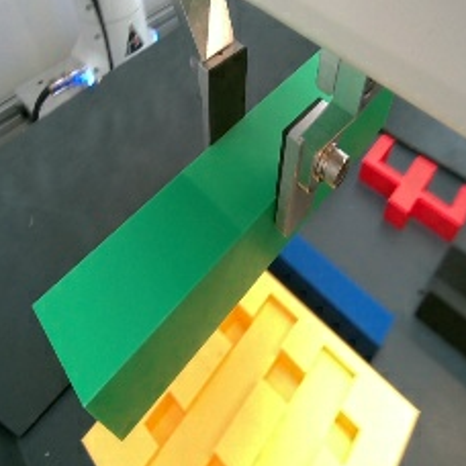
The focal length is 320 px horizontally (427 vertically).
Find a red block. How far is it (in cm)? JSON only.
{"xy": [407, 195], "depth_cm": 47.1}
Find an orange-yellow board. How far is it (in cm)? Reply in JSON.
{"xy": [274, 407], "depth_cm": 31.2}
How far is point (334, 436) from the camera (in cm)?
31.9
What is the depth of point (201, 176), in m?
0.15
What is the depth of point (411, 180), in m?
0.49
